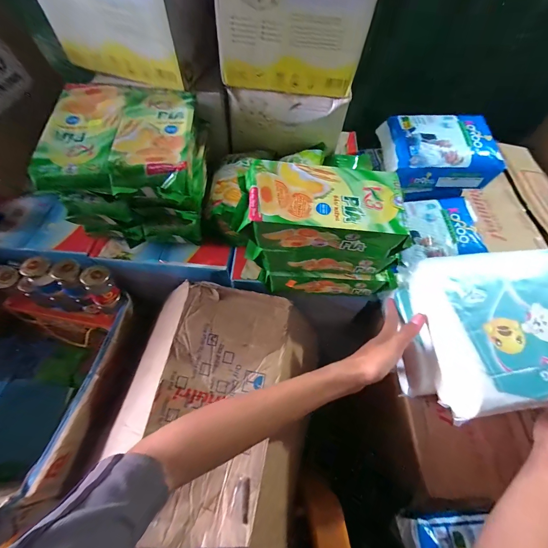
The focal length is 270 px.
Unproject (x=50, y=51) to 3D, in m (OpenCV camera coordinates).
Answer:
(-0.589, -0.584, 0.715)

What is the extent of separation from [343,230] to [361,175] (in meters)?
0.097

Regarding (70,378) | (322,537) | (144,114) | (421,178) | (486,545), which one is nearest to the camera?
(486,545)

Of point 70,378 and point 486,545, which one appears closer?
point 486,545

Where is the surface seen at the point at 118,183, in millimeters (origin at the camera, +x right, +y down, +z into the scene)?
(-221, -128, 387)

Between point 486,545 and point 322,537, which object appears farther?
point 322,537

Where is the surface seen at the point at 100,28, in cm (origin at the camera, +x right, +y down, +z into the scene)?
(-28.9, -40.8, 45.3)

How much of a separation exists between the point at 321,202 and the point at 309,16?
30.8 cm

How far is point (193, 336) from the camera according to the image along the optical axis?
45.8 cm

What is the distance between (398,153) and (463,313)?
0.403 metres

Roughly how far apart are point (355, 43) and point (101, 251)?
0.596 m

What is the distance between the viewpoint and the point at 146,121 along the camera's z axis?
443 mm

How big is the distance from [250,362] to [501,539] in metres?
0.380

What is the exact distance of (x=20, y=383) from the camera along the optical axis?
671 mm

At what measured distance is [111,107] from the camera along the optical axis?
44.8 cm

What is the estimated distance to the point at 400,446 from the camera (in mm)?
477

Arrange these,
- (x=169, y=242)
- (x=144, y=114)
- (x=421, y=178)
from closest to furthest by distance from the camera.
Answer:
(x=144, y=114)
(x=169, y=242)
(x=421, y=178)

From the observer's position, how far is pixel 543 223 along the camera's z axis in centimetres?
67.2

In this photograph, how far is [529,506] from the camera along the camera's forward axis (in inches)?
13.66

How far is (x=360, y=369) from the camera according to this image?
14.81 inches

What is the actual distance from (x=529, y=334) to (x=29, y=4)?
1.191 meters

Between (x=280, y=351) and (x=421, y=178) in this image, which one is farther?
(x=421, y=178)

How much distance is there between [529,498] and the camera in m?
0.354
